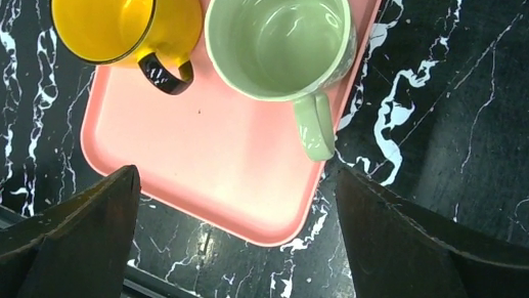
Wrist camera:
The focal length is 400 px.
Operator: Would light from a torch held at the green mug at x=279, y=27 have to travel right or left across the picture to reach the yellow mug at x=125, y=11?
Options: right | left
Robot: left
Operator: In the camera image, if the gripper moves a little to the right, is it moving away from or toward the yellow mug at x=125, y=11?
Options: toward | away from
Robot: away from
